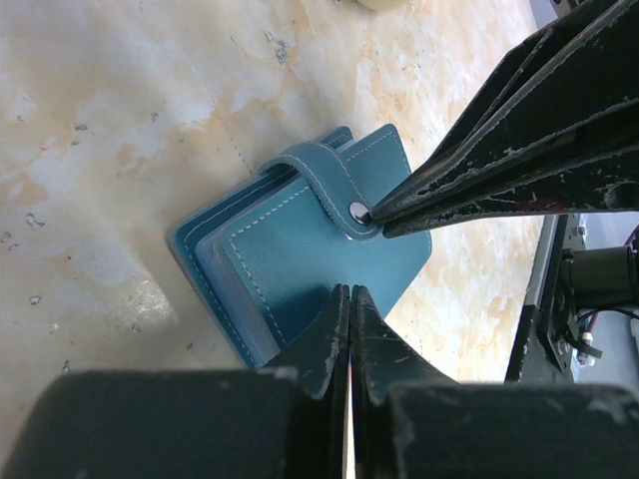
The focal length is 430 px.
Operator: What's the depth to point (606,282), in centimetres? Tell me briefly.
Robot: Looking through the camera, point (606,282) is about 38.4 cm away.
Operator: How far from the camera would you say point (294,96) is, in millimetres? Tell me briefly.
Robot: Along the camera's viewing axis, point (294,96) is 182 mm out.
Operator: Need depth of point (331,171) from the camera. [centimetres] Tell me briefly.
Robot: Point (331,171) has a depth from the camera of 15.0 cm.
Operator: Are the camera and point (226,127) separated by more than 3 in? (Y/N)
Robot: Y.
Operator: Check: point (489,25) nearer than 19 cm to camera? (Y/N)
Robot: N.
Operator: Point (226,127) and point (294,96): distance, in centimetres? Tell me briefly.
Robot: Point (226,127) and point (294,96) are 4.1 cm apart.
